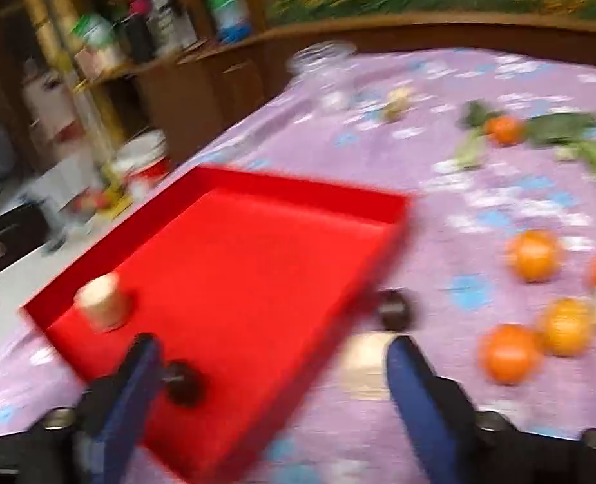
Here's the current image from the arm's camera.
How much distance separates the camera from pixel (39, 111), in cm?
Approx. 353.1 cm.
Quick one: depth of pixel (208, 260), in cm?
Approx. 31.7 cm.
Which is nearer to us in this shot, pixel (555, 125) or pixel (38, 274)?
Pixel (555, 125).
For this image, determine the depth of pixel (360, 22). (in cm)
Approx. 118.6 cm.
